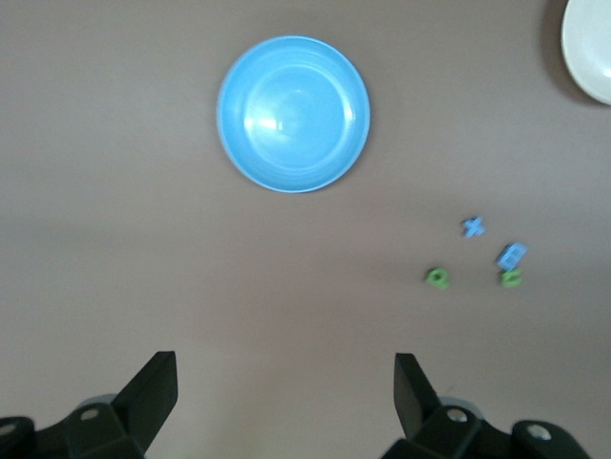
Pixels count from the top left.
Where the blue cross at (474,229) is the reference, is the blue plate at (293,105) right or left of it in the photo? left
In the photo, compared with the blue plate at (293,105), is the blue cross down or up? down
